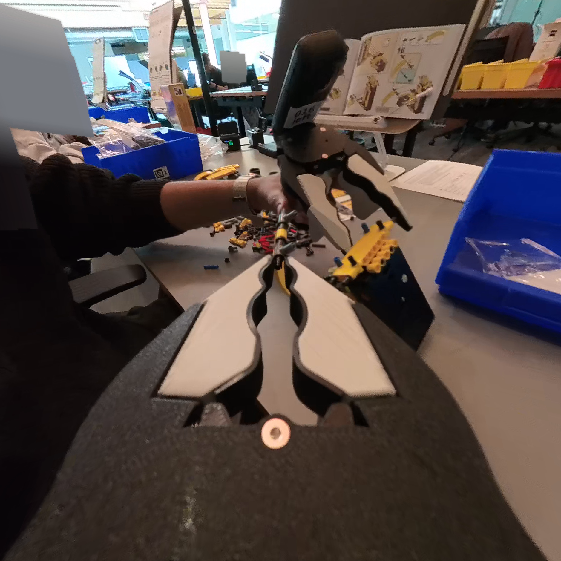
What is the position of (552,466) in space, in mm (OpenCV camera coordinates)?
(197, 135, 172)

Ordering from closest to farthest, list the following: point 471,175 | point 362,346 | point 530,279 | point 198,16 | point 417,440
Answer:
point 417,440 → point 362,346 → point 530,279 → point 471,175 → point 198,16

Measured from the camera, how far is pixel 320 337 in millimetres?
81

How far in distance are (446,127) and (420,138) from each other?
1.300ft

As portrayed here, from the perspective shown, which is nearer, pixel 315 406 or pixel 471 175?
pixel 315 406

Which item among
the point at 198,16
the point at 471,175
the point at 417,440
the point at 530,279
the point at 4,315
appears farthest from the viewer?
the point at 198,16

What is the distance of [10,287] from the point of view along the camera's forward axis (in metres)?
0.23

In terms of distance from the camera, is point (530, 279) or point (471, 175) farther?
point (471, 175)

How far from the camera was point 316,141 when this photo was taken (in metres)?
0.27

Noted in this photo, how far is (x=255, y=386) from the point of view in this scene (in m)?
0.07

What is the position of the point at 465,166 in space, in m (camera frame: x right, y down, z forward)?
(0.463, -0.283, 0.602)

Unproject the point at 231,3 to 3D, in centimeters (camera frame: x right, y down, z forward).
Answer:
(-97.6, -550.3, 483.6)

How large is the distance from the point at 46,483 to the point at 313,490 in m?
0.26

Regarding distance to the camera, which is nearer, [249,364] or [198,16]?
[249,364]

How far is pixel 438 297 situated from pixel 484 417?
0.14m

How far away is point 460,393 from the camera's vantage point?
214 mm

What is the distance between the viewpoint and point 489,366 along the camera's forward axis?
23.0 centimetres

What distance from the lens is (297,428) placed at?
0.05m

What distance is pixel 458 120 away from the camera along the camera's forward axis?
325.4 cm

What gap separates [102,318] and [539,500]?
0.49 m

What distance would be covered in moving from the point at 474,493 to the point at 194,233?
0.50m

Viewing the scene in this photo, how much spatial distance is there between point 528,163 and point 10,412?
689 millimetres

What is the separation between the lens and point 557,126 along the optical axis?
299.6 centimetres
